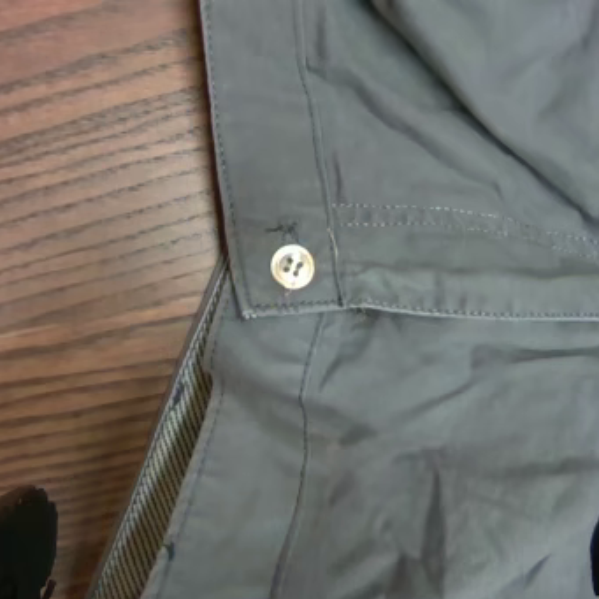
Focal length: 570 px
- the grey fabric seen at <570, 178> L/R of the fingertips: right
- Up/down (gripper camera) from the gripper's centerline to the grey fabric seen at <570, 178>: up
- the grey fabric seen at <570, 178> forward separation from the jaw tips along the tool axis (centimetres): 16.5
